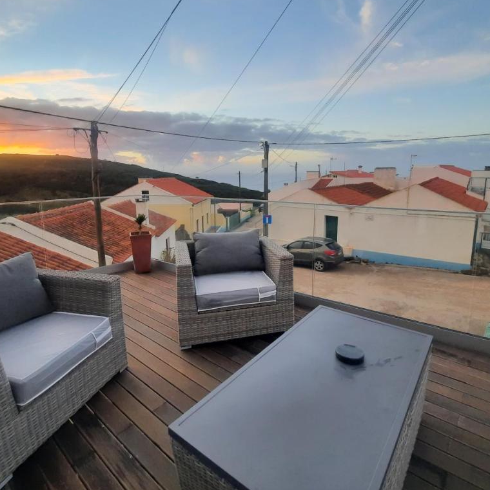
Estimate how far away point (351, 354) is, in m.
1.36
